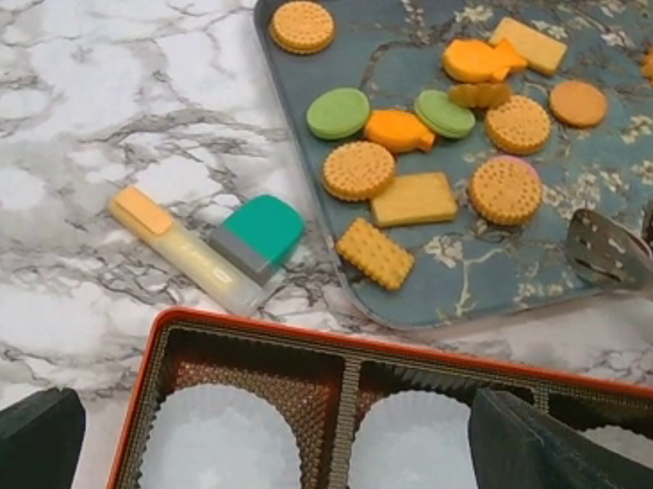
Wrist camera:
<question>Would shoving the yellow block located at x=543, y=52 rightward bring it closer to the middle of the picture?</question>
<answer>No</answer>
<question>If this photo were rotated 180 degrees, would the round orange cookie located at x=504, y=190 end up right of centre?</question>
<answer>No</answer>
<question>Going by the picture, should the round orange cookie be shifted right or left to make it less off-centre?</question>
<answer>Left</answer>
